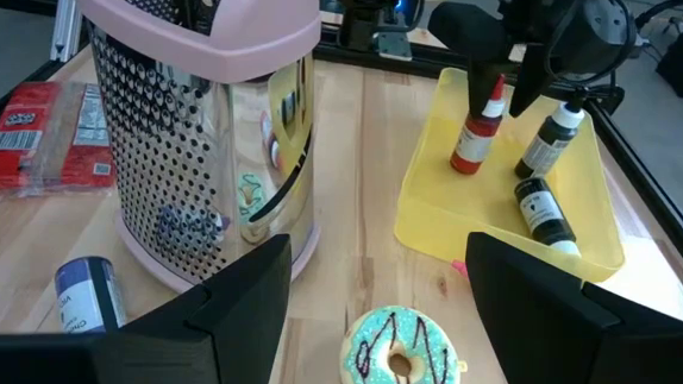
is the camera less than 200 millimetres away from the frosted doughnut at <402, 358> Answer: no
What's the depth of the spot at <658, 60> in this frame in mm? No need to be exact. Answer: approx. 3184 millimetres
Estimate the camera's range to the spot at <62, 77>. Measure in mm. No need to be exact. Answer: approx. 459 millimetres
depth of the spot at <619, 307>
Measure in mm. No need to be exact. Answer: approx. 64 millimetres
